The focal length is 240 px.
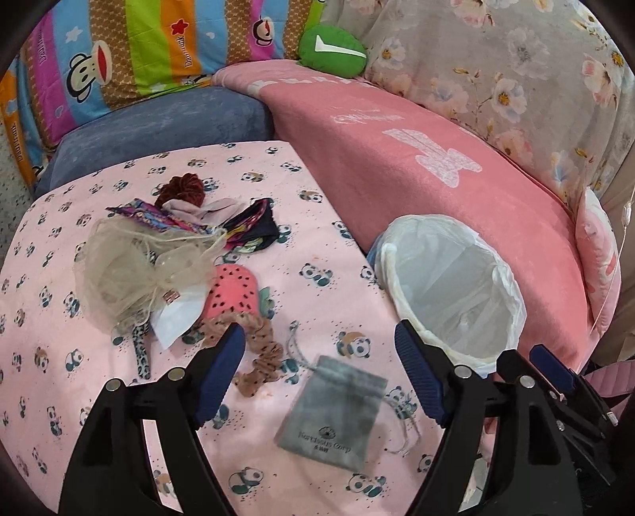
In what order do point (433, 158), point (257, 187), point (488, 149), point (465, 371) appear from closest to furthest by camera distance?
point (465, 371), point (257, 187), point (433, 158), point (488, 149)

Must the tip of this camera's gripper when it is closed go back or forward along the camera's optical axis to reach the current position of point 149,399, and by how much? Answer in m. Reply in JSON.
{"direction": "back", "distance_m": 0.072}

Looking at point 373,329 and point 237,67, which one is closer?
point 373,329

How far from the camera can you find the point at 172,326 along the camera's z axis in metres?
0.17

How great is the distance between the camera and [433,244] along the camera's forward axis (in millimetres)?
403

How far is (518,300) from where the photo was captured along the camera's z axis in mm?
282

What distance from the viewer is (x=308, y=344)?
0.735ft

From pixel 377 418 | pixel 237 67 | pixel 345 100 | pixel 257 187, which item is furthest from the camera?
pixel 237 67

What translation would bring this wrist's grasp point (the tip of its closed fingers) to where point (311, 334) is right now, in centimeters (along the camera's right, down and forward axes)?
(-0.6, 4.0, 10.0)

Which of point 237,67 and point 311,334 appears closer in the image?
point 311,334

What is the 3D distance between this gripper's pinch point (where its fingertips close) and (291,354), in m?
0.10

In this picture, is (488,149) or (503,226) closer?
(503,226)

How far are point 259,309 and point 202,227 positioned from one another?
0.12 meters

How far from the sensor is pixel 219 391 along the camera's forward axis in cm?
7.8

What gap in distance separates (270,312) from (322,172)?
45.2 centimetres

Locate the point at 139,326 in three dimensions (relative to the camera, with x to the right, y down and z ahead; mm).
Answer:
(-161, 62, 171)

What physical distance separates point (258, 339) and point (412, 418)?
16.8 cm

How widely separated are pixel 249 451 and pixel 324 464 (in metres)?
0.06

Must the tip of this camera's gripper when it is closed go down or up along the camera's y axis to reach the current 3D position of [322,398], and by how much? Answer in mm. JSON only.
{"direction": "down", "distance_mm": 91}

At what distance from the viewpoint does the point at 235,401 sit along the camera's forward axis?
0.18 metres

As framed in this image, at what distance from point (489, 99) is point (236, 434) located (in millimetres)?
1171

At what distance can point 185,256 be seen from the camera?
0.20 m

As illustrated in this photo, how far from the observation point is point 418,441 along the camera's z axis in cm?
17.2

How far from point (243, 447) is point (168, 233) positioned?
211 mm

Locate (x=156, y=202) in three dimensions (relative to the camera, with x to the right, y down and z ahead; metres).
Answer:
(-0.222, -0.076, 0.277)

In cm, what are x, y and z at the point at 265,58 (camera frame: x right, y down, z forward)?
(-24.7, -93.2, 84.2)

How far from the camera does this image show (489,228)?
0.36m
